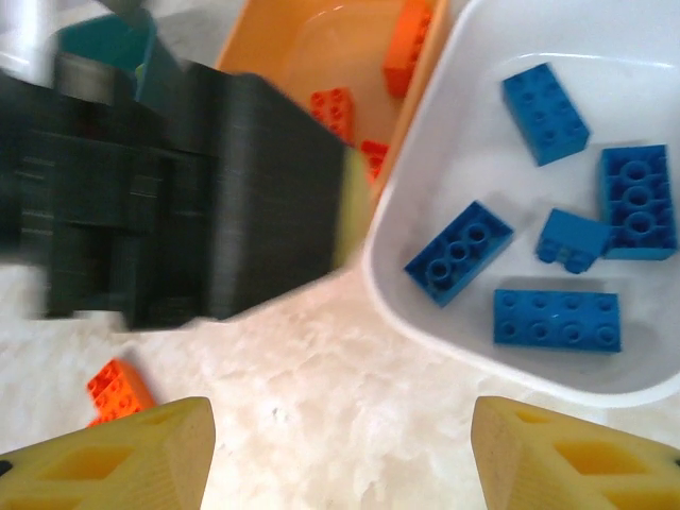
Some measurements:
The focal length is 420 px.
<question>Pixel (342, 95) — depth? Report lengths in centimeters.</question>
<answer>roughly 32.3 cm</answer>
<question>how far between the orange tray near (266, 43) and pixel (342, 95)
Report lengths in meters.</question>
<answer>roughly 0.092 m</answer>
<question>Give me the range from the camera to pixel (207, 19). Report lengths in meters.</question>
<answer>roughly 0.445 m</answer>
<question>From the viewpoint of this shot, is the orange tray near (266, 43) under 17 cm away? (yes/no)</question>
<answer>no</answer>
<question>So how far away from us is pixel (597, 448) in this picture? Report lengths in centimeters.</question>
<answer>roughly 7.0 cm</answer>
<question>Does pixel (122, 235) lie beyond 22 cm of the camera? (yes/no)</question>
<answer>no</answer>
